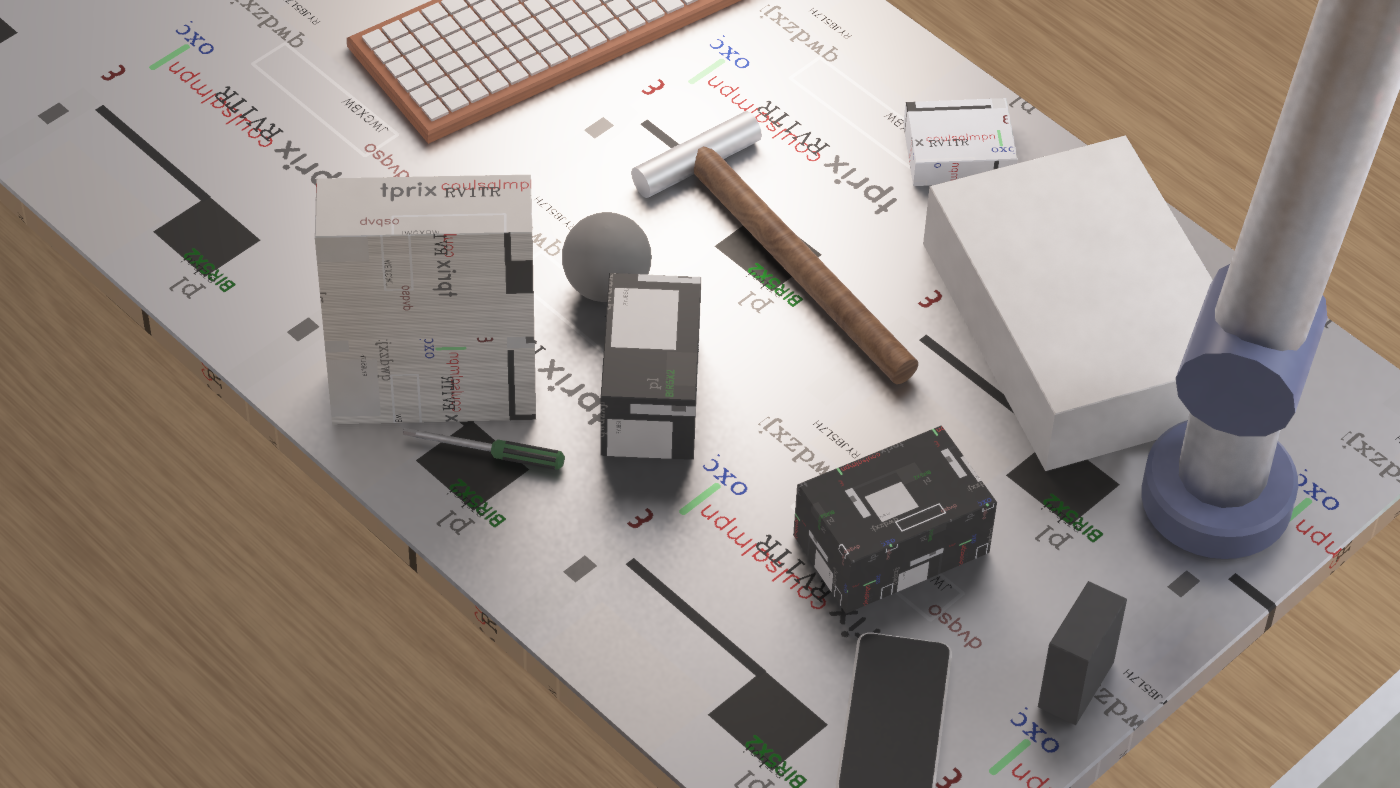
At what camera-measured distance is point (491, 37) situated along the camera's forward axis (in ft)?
9.296

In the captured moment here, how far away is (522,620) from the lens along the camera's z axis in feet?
8.162

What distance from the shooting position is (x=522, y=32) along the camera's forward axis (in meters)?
2.839

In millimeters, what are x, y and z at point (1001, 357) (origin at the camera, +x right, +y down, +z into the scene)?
(229, -28, 2613)

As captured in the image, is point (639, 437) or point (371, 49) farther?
point (371, 49)

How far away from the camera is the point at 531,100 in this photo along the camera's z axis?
281.3cm

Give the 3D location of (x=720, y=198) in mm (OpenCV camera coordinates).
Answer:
(16, -155, 2732)

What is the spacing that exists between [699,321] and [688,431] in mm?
85

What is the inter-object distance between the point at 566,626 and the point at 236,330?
1.238 feet

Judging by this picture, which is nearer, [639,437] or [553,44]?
[639,437]

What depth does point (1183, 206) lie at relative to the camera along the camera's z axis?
12.388 ft

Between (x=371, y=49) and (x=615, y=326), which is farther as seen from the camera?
(x=371, y=49)

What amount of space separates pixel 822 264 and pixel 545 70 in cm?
30.8

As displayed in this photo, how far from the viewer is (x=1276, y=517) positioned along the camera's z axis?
99.26 inches

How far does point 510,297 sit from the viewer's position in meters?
2.492

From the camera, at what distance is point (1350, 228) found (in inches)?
148.09

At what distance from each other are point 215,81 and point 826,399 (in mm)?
590
